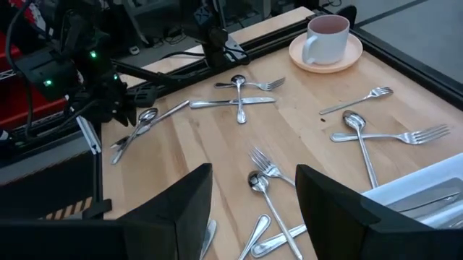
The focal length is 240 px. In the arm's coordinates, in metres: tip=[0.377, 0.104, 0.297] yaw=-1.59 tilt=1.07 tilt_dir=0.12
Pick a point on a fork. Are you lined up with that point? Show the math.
Fork: pixel (268, 167)
Going straight down, the gripper lands: below the image
Error right in the image: about -0.018 m
Error up in the image: about 0.179 m
Image right, in the arm's axes = (cos(yaw), sin(yaw)) = (cos(-1.59), sin(-1.59)) = (-0.019, -1.000)
Image up, in the arm's axes = (-sin(yaw), cos(yaw)) = (1.000, -0.019)
Move = error right * image right + error up * image up = -0.018 * (-0.019, -1.000) + 0.179 * (1.000, -0.019) = (0.179, 0.015) m
Target = tip + move = (0.377, 0.104) + (0.179, 0.015) = (0.556, 0.119) m
Length of the move = sqrt(0.179^2 + 0.015^2) = 0.180 m
Lined up (within 0.02 m)? 0.180 >= 0.02, so no
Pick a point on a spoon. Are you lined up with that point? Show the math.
Spoon: pixel (354, 120)
Going straight down, the gripper lands: below the image
Error right in the image: about 0.167 m
Error up in the image: about 0.266 m
Image right, in the arm's axes = (cos(yaw), sin(yaw)) = (cos(-1.59), sin(-1.59)) = (-0.019, -1.000)
Image up, in the arm's axes = (-sin(yaw), cos(yaw)) = (1.000, -0.019)
Move = error right * image right + error up * image up = 0.167 * (-0.019, -1.000) + 0.266 * (1.000, -0.019) = (0.263, -0.172) m
Target = tip + move = (0.377, 0.104) + (0.263, -0.172) = (0.640, -0.068) m
Length of the move = sqrt(0.263^2 + (-0.172)^2) = 0.314 m
Lined up (within 0.02 m)? 0.314 >= 0.02, so no
